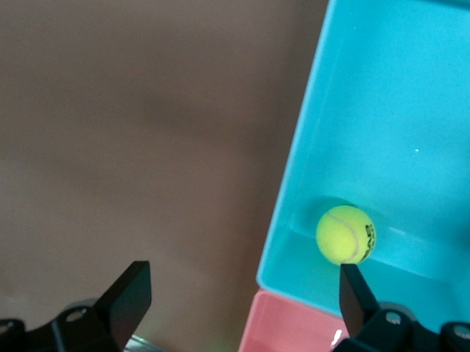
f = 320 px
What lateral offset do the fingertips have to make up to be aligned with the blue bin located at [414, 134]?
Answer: Right: 0.161 m.
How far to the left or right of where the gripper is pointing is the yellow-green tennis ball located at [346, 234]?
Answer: Right: 0.092 m.
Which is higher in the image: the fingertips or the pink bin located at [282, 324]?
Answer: The fingertips.
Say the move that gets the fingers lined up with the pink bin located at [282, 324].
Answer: Right: 0.033 m, down: 0.227 m.
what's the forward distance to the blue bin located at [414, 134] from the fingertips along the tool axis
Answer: 0.173 m.
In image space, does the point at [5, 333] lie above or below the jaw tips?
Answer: Below.
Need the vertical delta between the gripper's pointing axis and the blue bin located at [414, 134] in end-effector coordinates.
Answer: Up: 0.059 m.
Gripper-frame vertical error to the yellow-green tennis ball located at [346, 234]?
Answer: Down: 0.044 m.
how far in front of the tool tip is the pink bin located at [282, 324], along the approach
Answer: 0.284 m.
